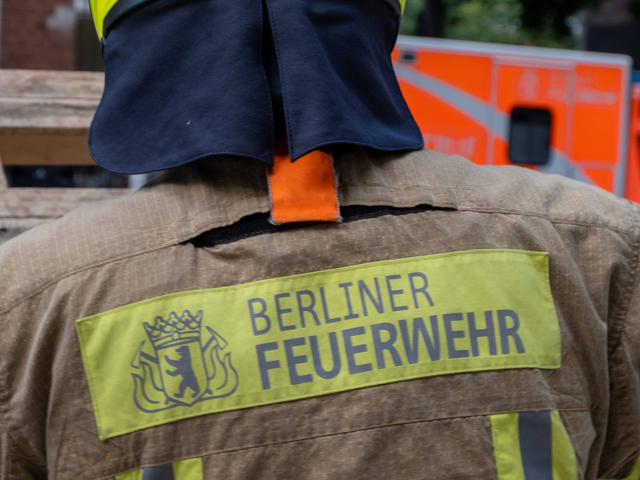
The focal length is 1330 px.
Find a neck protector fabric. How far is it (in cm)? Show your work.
Position in the image: (251, 76)
Edges: (103, 94), (390, 58)
Size in pixels = √((390 - 103)² + (94 - 58)²) = 289 px
Actual size ≈ 23.4 cm
Depth = focal length · actual size / size in pixels = 1330 · 23.4 / 289 = 107.7 cm
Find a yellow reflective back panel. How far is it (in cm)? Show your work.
Position in the image: (318, 336)
Edges: (85, 368), (550, 297)
Size in pixels = √((550 - 85)² + (368 - 297)²) = 470 px
Actual size ≈ 36.4 cm
Depth = focal length · actual size / size in pixels = 1330 · 36.4 / 470 = 103.0 cm
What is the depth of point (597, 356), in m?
1.078
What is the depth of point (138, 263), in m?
1.033
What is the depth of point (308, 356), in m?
1.023
